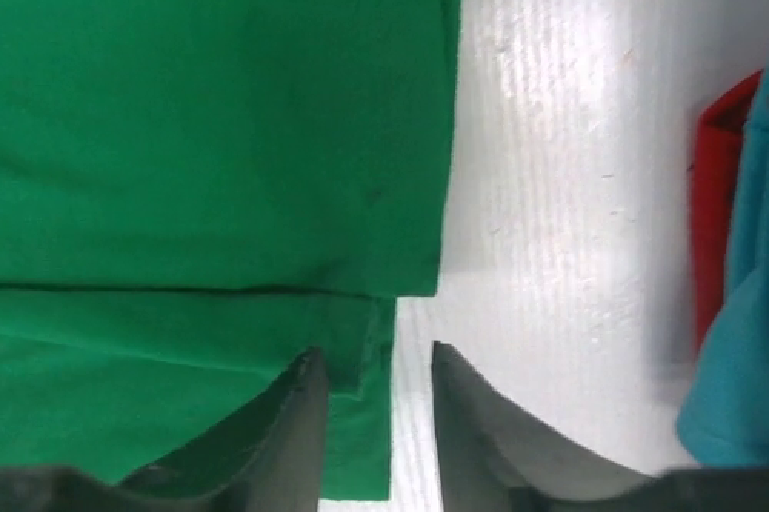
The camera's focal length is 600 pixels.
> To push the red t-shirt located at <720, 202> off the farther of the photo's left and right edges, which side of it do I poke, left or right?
right
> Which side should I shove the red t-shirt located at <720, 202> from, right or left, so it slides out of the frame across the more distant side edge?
right
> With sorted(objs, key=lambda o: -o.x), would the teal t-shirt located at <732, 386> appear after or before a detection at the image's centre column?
before
